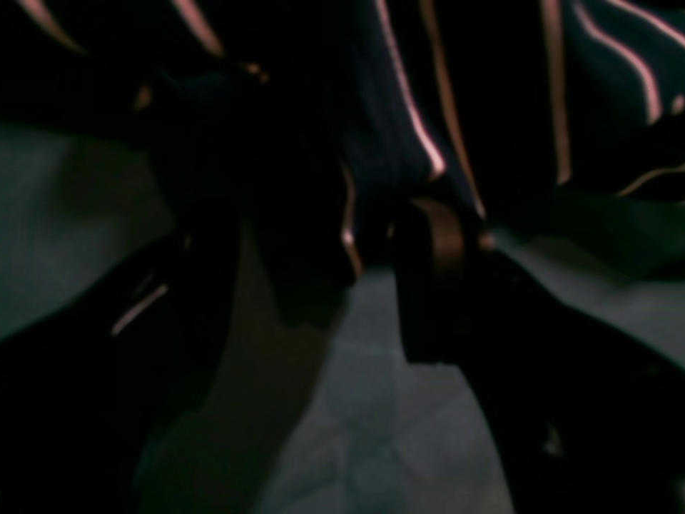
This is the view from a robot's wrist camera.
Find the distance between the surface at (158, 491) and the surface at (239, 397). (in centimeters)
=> About 3.2 cm
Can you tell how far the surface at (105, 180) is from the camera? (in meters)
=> About 0.101 m
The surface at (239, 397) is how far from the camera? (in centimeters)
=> About 11.1 cm
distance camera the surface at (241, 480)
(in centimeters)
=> About 11.1 cm
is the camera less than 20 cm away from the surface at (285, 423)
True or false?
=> True
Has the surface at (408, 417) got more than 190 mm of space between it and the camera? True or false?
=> False
